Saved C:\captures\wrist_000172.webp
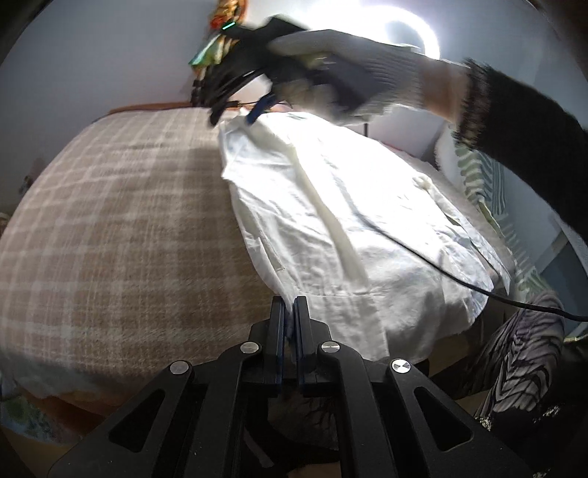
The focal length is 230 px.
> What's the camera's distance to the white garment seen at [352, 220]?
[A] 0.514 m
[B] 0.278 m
B
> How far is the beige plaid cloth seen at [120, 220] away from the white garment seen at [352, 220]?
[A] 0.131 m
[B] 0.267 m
B
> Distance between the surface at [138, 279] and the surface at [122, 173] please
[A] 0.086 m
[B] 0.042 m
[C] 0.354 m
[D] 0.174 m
D
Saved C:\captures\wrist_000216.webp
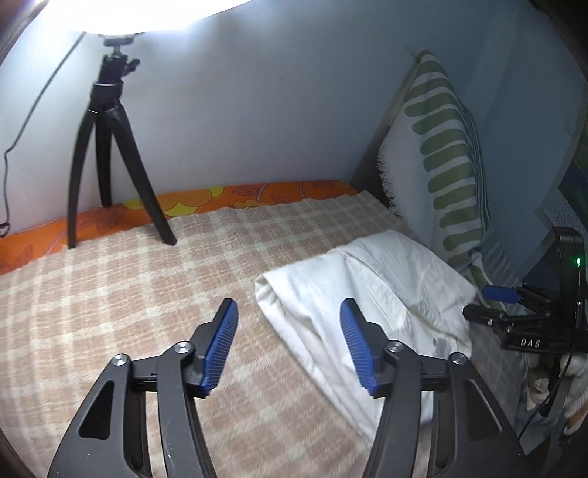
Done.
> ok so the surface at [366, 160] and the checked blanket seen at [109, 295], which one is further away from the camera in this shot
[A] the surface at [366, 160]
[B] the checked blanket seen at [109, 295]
A
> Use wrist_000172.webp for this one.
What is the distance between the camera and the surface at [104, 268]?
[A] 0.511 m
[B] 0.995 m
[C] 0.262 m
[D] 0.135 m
D
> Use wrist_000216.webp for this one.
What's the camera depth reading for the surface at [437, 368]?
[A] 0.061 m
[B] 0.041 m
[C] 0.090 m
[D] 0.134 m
A
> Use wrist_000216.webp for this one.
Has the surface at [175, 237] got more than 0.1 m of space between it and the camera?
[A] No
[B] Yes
B
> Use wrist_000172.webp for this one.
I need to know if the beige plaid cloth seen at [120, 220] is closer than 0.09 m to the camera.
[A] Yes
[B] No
B
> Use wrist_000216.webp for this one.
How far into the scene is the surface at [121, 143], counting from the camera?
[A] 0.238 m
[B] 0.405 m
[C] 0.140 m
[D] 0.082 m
C
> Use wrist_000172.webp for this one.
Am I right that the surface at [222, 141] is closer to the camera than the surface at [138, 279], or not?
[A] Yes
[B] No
B
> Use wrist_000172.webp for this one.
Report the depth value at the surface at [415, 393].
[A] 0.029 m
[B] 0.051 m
B
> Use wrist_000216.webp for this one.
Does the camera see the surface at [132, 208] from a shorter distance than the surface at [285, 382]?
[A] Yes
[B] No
B
